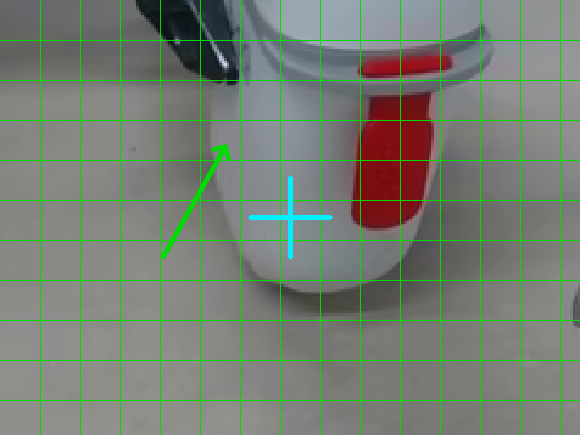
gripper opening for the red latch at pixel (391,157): 14mm
